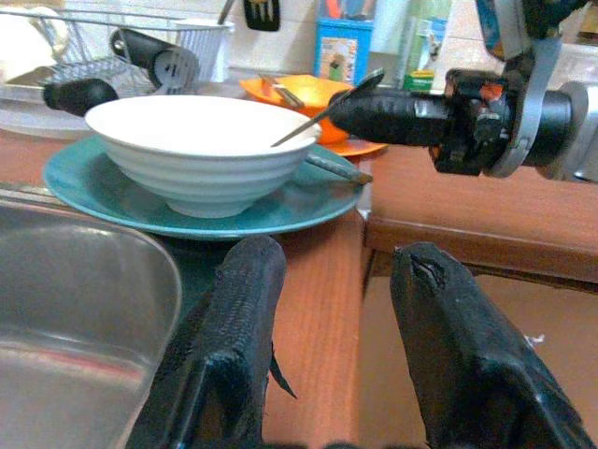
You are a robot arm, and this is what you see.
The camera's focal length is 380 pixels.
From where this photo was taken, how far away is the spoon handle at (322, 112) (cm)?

24.7 cm

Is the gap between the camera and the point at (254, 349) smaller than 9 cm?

Yes

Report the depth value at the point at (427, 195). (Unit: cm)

38.7 cm

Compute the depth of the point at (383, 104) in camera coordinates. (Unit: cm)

22.9 cm

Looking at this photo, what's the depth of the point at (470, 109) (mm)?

220 mm

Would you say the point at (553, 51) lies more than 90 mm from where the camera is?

Yes

